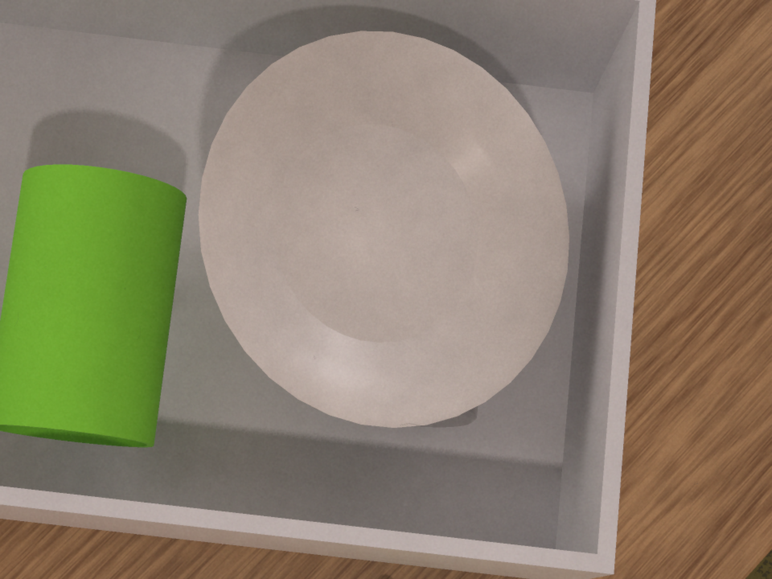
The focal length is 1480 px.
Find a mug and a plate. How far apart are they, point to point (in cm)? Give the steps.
Mug: pixel (88, 305), depth ≈ 62.7 cm
Plate: pixel (383, 229), depth ≈ 64.8 cm
Gap in the image plane ≈ 12.9 cm
Depth gap = 64.8 - 62.7 = 2.1 cm
Straight-line distance = √(gap in the image plane² + depth gap²) = √(12.9² + 2.1²) = 13.1 cm
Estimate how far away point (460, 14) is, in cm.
69.6
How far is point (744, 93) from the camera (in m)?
0.781
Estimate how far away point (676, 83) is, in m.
0.781
